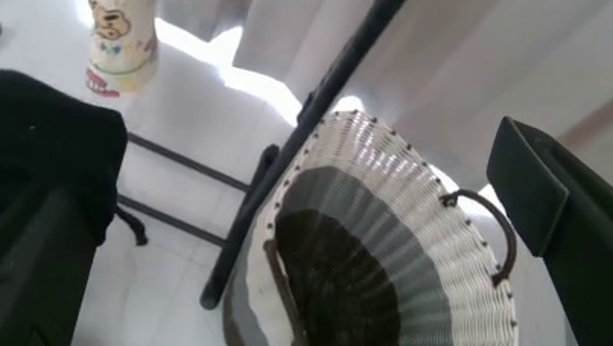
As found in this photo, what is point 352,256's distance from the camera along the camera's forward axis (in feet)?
3.454

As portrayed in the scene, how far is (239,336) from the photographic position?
0.881 meters

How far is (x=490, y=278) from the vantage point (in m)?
0.774

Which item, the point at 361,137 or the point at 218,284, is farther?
the point at 218,284

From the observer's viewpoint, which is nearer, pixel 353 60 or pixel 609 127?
pixel 353 60

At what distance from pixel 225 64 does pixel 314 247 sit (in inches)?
20.98

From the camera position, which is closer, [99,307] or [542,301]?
[99,307]

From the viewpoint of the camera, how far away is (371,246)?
101.3 centimetres

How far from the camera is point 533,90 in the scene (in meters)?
1.011

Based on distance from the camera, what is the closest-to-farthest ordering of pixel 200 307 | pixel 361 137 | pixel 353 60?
pixel 353 60 < pixel 361 137 < pixel 200 307

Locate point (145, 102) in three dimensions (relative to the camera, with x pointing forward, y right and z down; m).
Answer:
(1.161, -0.392, -0.170)

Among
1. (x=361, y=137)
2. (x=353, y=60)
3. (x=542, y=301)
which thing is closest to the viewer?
(x=353, y=60)

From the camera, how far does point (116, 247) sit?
3.337 feet

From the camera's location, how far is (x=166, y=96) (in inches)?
46.64

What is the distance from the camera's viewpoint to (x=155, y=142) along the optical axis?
3.748 feet

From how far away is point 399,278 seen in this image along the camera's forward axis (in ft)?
3.244

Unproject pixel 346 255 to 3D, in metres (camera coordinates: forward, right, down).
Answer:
(1.057, 0.080, 0.171)

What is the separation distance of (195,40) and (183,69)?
90 mm

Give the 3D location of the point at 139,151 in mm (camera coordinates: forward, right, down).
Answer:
(1116, -389, -50)

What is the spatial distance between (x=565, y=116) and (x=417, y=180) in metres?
0.427

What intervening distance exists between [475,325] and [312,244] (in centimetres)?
37.5

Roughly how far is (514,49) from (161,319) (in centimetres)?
87.6

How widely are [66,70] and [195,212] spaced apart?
0.456 meters
